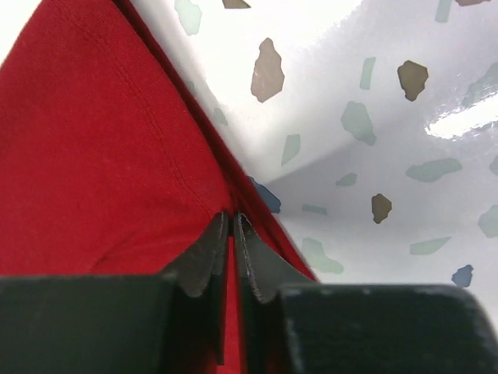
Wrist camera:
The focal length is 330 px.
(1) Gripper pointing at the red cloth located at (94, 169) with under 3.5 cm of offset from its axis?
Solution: no
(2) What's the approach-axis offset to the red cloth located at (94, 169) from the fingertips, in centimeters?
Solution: 4
